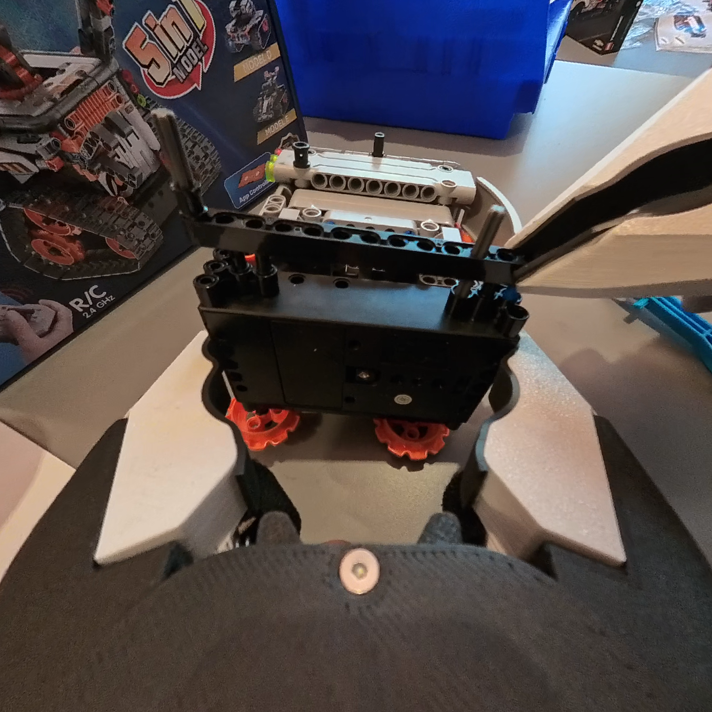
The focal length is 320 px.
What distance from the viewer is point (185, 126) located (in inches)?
8.63

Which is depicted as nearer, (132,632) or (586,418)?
(132,632)

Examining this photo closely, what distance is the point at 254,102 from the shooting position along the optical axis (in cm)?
24.5

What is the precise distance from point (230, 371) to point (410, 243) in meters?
0.085

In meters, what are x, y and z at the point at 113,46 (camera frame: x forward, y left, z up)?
(0.175, 0.134, 0.172)

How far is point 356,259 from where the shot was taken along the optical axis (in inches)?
3.64

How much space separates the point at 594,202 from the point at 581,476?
7.0 centimetres

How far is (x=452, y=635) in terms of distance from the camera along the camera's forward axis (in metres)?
0.043

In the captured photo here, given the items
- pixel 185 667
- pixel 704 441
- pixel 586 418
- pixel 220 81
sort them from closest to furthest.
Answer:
1. pixel 185 667
2. pixel 586 418
3. pixel 704 441
4. pixel 220 81

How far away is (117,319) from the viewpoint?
0.244 meters

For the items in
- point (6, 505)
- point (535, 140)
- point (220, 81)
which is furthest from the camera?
point (535, 140)

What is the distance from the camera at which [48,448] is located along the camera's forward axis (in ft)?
0.651

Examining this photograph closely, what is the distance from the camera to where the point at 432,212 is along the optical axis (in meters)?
0.137

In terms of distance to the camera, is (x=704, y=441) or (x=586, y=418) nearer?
(x=586, y=418)

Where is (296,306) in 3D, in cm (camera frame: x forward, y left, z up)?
(10.5, 1.9, 1.7)

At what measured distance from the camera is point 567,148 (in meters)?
0.289

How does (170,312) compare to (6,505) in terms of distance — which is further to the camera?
(170,312)

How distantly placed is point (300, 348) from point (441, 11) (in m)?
0.305

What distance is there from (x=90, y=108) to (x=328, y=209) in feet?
0.555

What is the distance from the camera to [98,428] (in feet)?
0.661

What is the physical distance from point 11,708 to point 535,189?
1.155 ft

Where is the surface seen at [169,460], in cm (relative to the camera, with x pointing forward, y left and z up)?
(7.2, 4.1, -2.3)

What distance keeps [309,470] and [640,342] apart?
0.211 m
